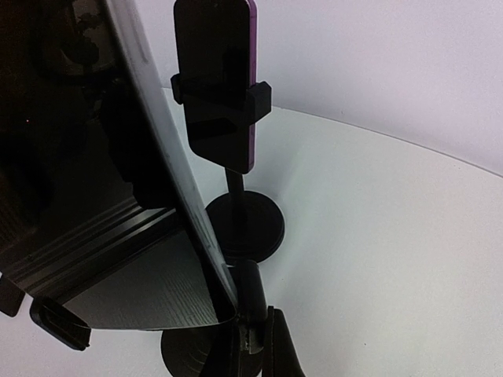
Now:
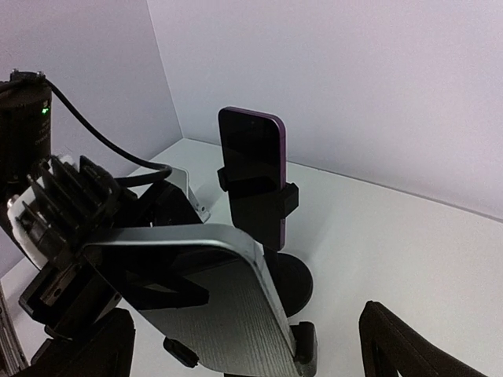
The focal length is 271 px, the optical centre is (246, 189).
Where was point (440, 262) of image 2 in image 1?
[422, 203]
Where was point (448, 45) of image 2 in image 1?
out of view
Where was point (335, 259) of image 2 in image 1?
[307, 198]
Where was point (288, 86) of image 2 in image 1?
hidden
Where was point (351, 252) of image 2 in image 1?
[325, 190]
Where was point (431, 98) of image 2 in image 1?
[407, 34]
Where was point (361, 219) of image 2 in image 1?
[332, 157]
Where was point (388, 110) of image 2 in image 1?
[360, 45]
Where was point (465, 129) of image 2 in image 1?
[443, 69]
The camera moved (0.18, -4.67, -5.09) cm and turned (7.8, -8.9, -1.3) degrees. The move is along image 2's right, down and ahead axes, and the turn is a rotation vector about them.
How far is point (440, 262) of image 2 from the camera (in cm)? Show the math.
In image 1: (422, 203)
Lens distortion: too large to triangulate
Depth: about 35.4 cm
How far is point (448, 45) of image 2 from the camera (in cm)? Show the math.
In image 1: out of view, so can't triangulate
Depth: about 31.5 cm
